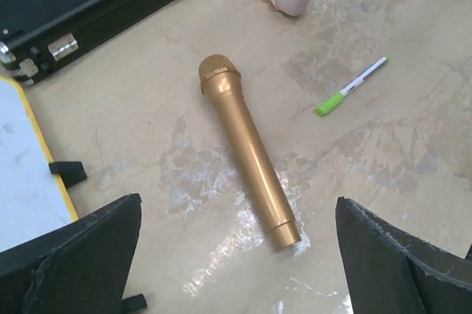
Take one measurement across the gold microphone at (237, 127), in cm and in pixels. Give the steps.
True size ~ 22.8 cm
Endpoints: (210, 55), (283, 247)
Size in the image = sqrt((283 - 210)**2 + (247 - 55)**2) = 205 px
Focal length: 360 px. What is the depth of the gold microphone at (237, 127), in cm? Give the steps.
Depth = focal length * true size / size in the image = 360 * 22.8 / 205 = 40.0 cm
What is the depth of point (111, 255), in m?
0.122
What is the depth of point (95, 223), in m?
0.113
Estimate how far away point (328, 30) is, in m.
0.506
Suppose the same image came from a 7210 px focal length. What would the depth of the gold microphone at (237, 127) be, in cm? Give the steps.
Depth = focal length * true size / size in the image = 7210 * 22.8 / 205 = 801.9 cm
